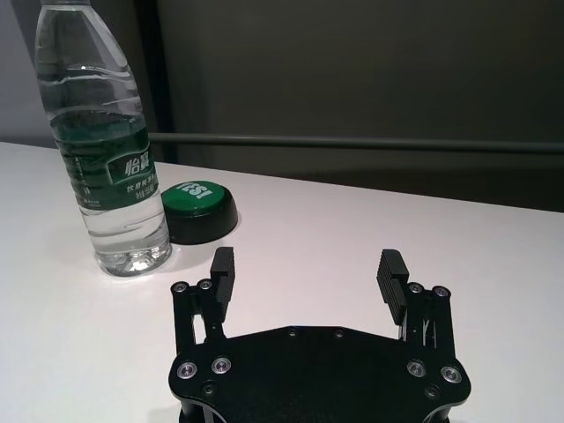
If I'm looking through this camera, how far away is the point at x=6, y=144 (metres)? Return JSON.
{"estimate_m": 0.592}
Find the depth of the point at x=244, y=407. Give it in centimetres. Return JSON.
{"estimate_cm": 9.1}
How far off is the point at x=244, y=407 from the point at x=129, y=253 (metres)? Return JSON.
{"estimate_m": 0.231}
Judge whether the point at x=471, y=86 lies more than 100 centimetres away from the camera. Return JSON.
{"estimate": false}
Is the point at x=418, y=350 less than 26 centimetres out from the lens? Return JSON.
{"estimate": true}
